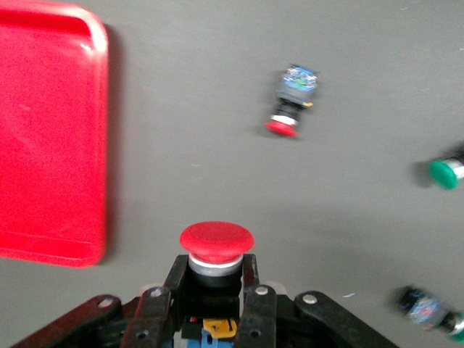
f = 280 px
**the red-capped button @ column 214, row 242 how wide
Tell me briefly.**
In reality, the red-capped button @ column 214, row 242 is 1.5 in wide.

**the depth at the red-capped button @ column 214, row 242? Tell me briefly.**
In this image, the depth of the red-capped button @ column 214, row 242 is roughly 5.5 in.

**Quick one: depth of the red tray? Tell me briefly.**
The red tray sits 14.0 in from the camera.

